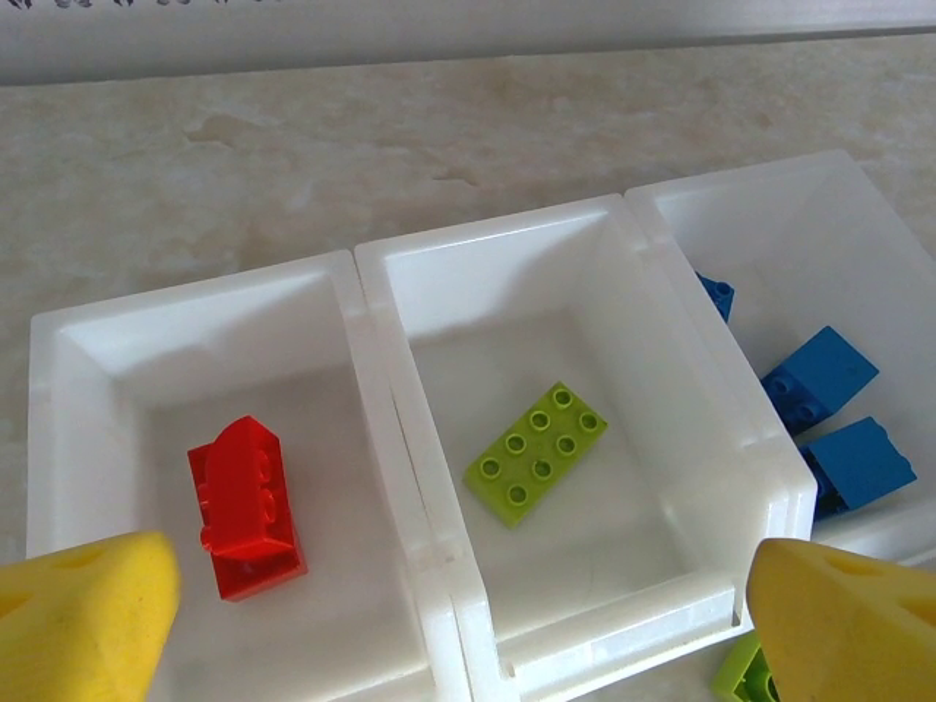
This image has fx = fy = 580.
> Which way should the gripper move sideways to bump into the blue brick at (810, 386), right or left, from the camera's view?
right
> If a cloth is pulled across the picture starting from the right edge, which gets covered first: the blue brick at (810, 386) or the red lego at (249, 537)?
the blue brick
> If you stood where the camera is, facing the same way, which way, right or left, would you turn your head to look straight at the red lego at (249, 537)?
left
